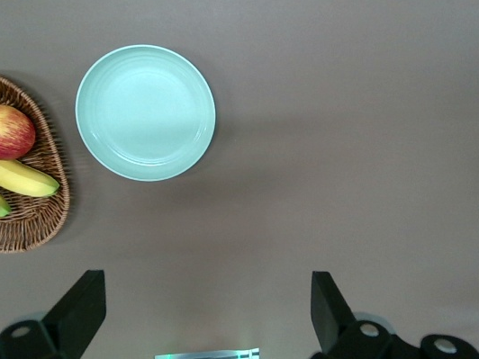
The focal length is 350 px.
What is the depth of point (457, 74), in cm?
52.5
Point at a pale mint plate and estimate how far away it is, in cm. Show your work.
Pixel: (145, 104)
Edge pixels: (76, 112), (214, 112)
Span in pixels = 214 - 76 = 138 px
Real span ~ 19.4 cm
Distance = focal length * real span / span in pixels = 350 * 19.4 / 138 = 49.2 cm
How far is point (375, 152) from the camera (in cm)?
55.2
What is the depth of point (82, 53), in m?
0.49
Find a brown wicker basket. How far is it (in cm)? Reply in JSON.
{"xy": [35, 219], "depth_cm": 53.8}
